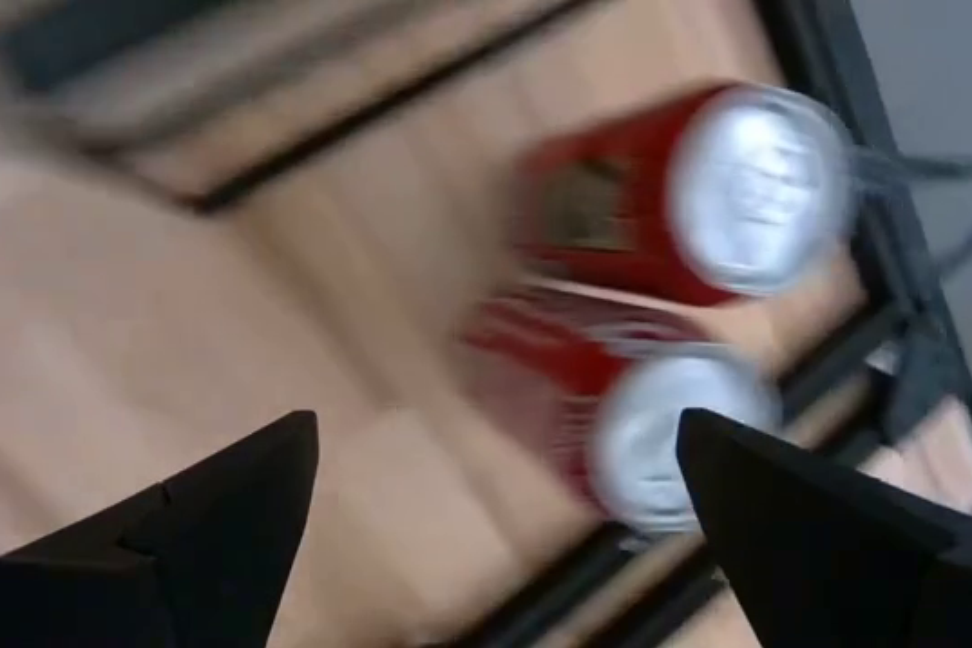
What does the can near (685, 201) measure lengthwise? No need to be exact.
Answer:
I'd say 4 in.
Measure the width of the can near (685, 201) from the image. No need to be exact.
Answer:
I'd say 2 in.
